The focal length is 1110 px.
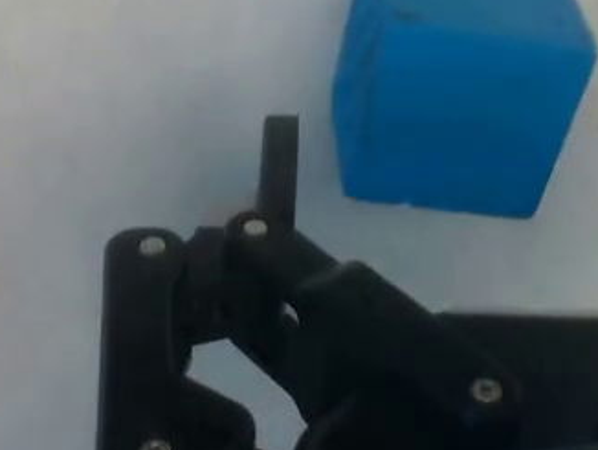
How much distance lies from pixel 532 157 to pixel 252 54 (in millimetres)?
84

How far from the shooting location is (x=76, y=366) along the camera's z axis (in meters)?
0.368

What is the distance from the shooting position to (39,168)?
0.323 meters

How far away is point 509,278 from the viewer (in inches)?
13.97

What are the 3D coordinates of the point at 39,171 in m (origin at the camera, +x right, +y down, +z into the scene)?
(-0.073, -0.015, 0.324)

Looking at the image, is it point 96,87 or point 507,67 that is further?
point 96,87

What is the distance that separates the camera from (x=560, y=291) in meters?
0.359

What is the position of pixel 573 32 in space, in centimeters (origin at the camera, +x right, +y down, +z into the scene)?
(6.3, -4.4, 25.6)

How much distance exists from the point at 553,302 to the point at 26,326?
169 mm

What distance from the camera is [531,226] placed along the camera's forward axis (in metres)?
0.343

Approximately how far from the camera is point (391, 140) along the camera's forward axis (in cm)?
26.3

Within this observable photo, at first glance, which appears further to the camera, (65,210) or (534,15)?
(65,210)

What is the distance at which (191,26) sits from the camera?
0.983 ft

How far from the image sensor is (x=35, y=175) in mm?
324

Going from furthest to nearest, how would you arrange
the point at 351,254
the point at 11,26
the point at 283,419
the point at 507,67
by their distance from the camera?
the point at 283,419 → the point at 351,254 → the point at 11,26 → the point at 507,67

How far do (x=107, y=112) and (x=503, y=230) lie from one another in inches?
4.87

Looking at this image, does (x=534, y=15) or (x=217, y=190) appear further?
(x=217, y=190)

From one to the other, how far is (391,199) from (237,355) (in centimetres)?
11.7

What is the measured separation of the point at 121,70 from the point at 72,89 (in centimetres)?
1.5

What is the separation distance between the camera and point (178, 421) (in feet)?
0.483

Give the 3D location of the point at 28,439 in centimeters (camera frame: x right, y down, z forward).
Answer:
(-9.3, 7.4, 38.7)

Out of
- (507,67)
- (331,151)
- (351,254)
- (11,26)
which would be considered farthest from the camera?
(351,254)

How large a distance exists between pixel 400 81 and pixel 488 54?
20mm
